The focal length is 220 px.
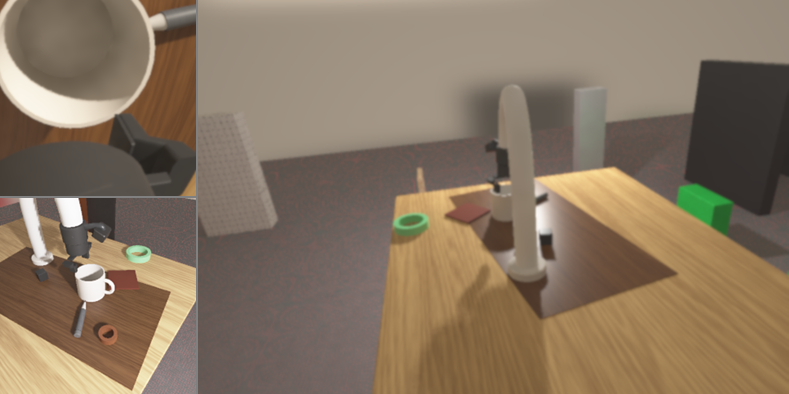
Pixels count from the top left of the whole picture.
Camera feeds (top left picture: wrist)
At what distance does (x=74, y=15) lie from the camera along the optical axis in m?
0.179

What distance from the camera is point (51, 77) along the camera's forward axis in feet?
0.635

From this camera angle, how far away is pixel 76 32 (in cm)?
18.6

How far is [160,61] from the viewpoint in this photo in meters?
0.220

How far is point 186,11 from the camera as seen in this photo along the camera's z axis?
185 millimetres

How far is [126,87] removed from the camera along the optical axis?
0.474 ft

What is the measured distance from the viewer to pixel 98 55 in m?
0.200

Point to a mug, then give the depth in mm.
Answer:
[72,44], 190 mm

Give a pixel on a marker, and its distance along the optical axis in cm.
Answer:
(191, 15), 18.6 cm
